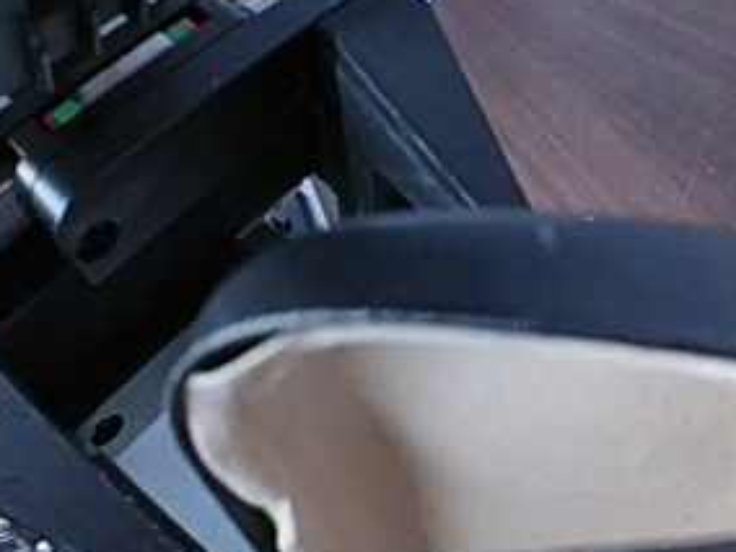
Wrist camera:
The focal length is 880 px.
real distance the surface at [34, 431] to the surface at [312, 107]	74 millimeters.
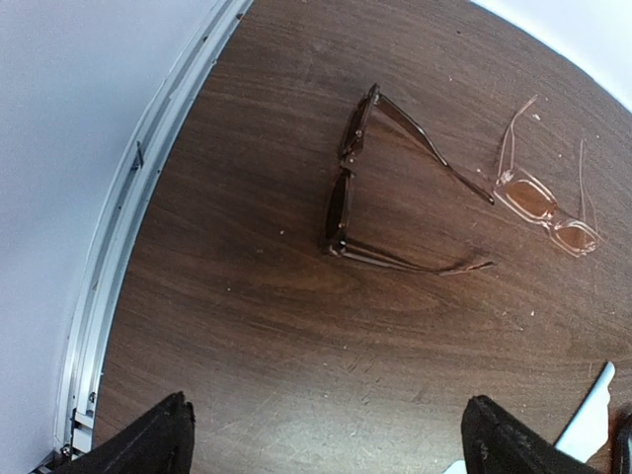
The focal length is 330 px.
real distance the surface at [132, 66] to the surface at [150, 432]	296 millimeters.
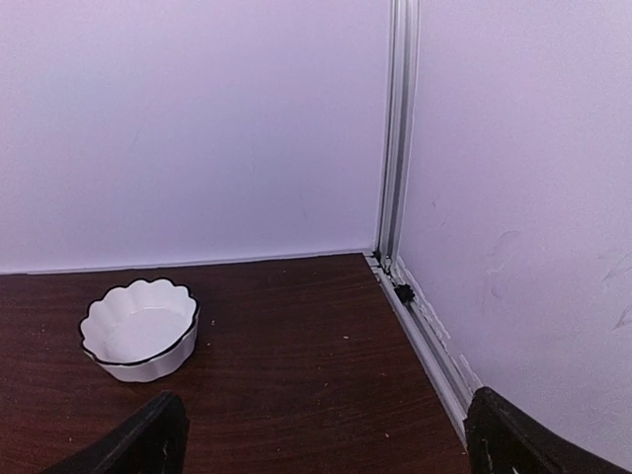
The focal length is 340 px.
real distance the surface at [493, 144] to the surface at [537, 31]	120 millimeters.
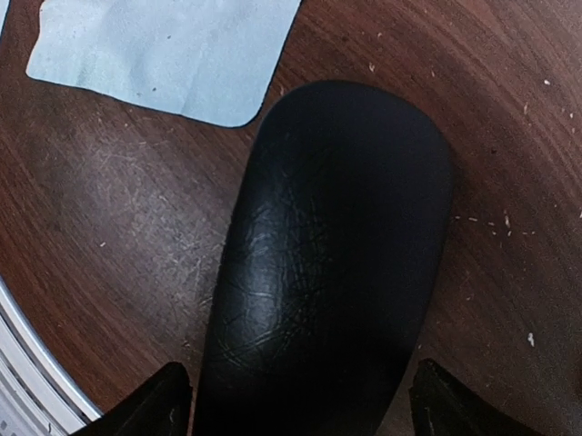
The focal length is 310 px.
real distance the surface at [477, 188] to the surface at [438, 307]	50 millimeters.
